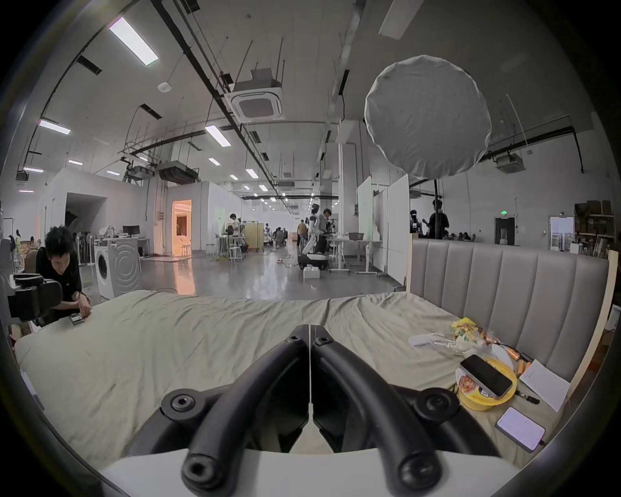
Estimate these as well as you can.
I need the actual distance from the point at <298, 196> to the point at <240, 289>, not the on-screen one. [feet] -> 17.2
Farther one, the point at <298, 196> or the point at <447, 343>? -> point at <298, 196>
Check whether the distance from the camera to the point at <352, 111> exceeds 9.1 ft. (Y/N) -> Y.
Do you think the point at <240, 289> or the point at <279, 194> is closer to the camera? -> point at <240, 289>
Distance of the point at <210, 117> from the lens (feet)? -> 12.0
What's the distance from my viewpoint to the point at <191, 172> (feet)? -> 19.1
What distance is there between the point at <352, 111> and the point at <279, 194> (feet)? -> 14.1
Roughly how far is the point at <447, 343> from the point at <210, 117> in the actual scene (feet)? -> 19.6
